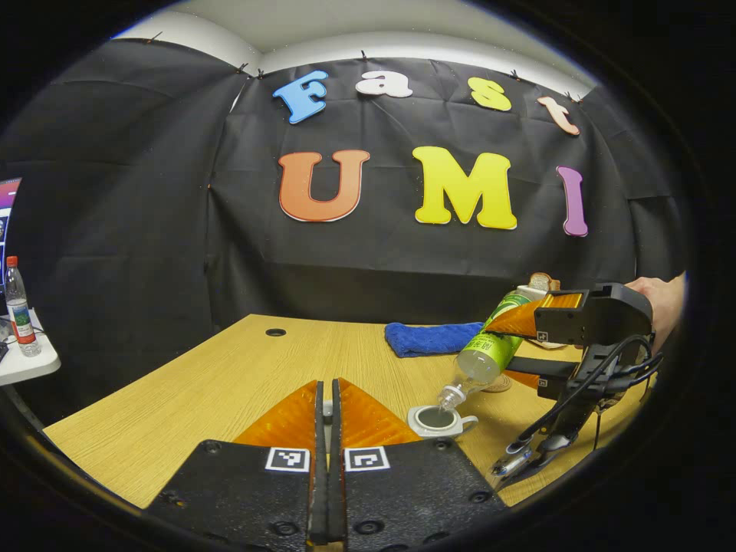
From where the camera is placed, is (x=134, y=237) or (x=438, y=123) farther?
(x=438, y=123)

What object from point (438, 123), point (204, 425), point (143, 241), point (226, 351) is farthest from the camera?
point (438, 123)

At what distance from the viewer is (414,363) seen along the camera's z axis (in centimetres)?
46.9

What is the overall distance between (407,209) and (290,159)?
0.448 m

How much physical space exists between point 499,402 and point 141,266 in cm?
93.7

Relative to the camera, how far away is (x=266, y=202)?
735 mm

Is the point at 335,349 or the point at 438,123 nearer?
the point at 335,349

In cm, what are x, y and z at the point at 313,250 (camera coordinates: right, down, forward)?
(-16.6, -9.0, 73.0)

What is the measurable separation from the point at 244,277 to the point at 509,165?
102.8 centimetres

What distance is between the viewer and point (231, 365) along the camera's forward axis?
370mm

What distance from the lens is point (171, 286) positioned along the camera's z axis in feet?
1.940

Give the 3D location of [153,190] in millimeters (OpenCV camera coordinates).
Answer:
(-643, -317, 495)

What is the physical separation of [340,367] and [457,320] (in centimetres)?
44.0

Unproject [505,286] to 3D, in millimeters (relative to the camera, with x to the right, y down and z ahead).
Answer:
(442, 33, 693)

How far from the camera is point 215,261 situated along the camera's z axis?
0.735m

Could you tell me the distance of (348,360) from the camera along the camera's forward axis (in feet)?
1.524

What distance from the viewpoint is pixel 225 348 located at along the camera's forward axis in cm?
43.8

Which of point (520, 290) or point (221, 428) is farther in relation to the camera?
point (520, 290)

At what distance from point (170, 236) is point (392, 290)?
72.9cm

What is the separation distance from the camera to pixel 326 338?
0.578 meters

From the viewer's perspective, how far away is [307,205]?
734mm

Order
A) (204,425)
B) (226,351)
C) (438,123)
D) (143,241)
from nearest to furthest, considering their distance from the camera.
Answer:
(204,425), (226,351), (143,241), (438,123)
